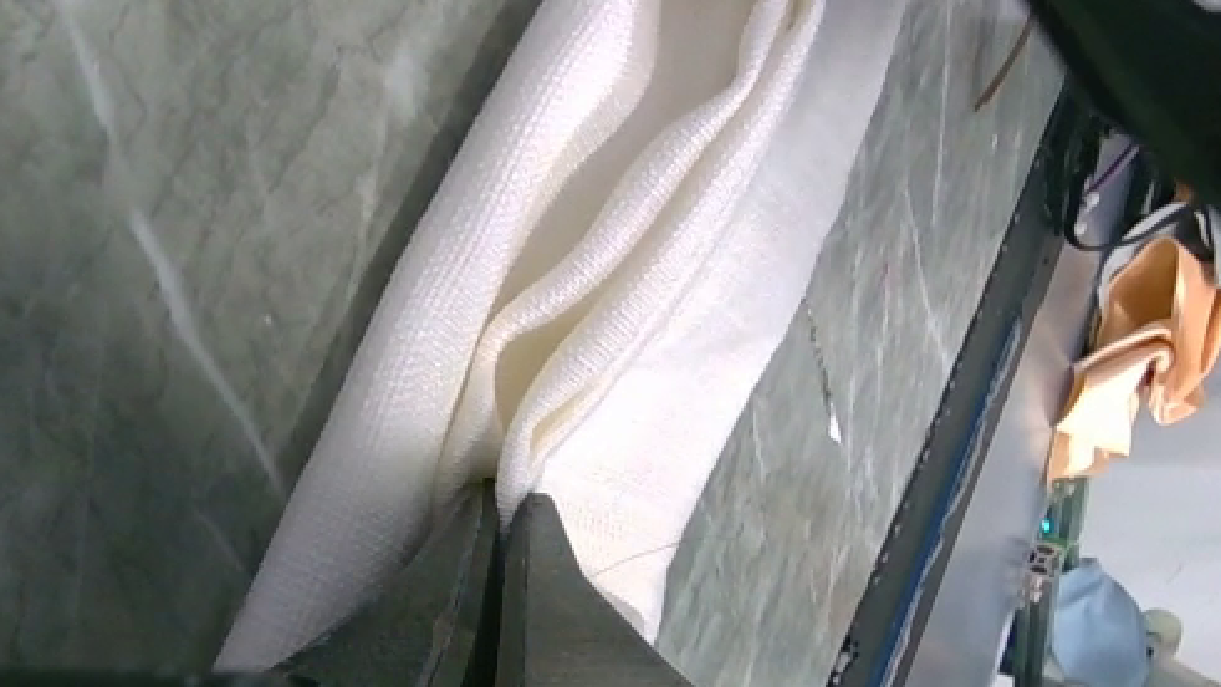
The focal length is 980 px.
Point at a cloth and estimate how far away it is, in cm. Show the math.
Position in the image: (1167, 312)
Edges: (1118, 456), (1184, 244)
Apparent size = √((1184 - 1118)² + (456 - 244)²) = 222 px
True size ≈ 19.9 cm
Distance = focal length × true size / apparent size = 980 × 19.9 / 222 = 87.8 cm
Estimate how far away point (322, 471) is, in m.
0.126
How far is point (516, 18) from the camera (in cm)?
14.1
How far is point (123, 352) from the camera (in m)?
0.102
